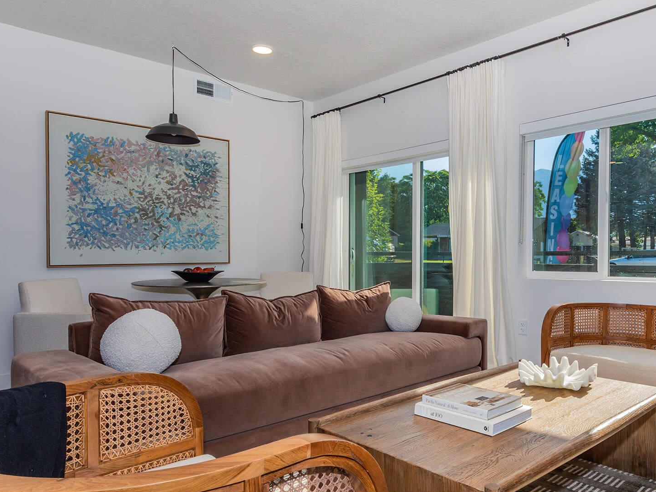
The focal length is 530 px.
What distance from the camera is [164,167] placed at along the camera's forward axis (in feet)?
16.3

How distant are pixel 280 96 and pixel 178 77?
110 centimetres

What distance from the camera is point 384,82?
5.17 meters

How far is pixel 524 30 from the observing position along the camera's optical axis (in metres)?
3.92

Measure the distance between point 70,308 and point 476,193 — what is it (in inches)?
126

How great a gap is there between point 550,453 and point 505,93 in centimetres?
325

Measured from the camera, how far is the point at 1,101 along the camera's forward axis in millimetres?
4290

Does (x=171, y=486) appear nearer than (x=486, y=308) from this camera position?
Yes

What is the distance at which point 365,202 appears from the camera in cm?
559

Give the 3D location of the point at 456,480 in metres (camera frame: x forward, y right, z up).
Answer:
(1.28, 0.33, -0.60)

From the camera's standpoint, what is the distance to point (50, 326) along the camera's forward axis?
370 cm

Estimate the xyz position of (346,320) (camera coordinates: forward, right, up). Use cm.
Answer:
(344, 14, -49)

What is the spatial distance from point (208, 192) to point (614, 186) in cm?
354

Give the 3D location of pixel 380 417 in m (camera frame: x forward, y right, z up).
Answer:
(1.85, 0.19, -0.62)

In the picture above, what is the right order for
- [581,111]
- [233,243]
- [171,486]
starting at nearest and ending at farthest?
[171,486], [581,111], [233,243]

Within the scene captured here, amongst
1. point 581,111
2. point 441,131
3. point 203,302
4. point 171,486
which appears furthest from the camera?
point 441,131

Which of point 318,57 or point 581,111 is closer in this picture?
point 581,111

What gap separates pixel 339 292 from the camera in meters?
3.54

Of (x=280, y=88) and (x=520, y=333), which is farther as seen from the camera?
(x=280, y=88)

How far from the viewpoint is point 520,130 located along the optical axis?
392 centimetres

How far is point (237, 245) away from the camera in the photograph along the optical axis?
5412 millimetres

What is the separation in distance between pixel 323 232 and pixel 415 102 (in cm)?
161

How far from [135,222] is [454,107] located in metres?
2.88
